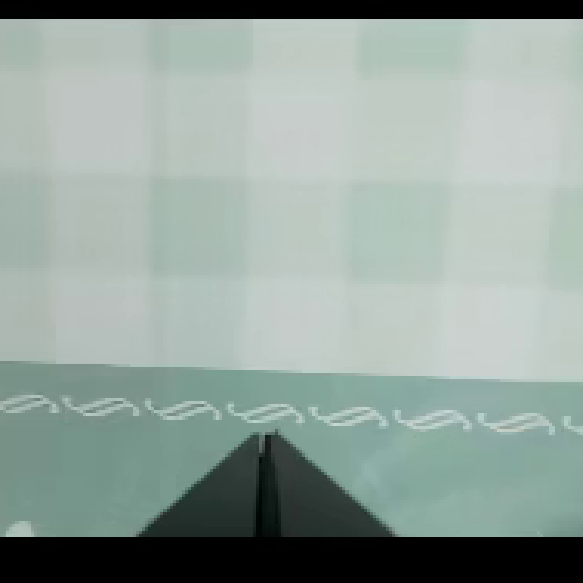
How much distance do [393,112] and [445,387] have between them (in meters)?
0.130

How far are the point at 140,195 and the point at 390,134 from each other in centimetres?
11.5

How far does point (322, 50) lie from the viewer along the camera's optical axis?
308mm

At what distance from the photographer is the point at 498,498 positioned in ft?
1.150

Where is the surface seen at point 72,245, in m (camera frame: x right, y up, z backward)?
(-0.102, 0.022, -0.326)

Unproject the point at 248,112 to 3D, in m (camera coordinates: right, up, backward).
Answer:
(-0.019, 0.079, -0.314)

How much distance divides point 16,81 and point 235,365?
6.36 inches

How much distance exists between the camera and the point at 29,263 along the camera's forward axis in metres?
0.327

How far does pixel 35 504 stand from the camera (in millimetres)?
351

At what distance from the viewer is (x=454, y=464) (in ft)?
1.138

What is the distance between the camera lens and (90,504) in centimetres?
35.1

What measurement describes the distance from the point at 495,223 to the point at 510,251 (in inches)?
0.58

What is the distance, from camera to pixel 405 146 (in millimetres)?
318

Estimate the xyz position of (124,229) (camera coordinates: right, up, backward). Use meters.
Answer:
(-0.077, 0.029, -0.325)

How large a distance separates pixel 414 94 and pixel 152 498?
22.9 cm

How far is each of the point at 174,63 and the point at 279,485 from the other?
0.213m

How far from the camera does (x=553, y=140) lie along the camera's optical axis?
12.51 inches

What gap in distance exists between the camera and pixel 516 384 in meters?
0.340
